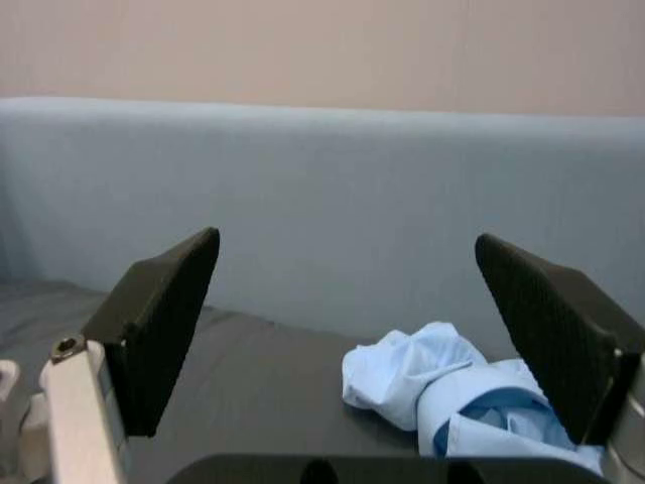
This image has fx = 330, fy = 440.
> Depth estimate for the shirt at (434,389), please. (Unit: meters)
0.386 m.
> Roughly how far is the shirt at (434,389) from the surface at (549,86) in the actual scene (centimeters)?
62.2 cm.
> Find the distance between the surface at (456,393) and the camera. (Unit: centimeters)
36.8 cm.
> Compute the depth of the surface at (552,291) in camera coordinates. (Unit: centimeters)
8.9 cm.
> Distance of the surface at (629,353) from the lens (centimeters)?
7.3 cm.
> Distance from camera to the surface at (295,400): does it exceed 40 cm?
Yes.
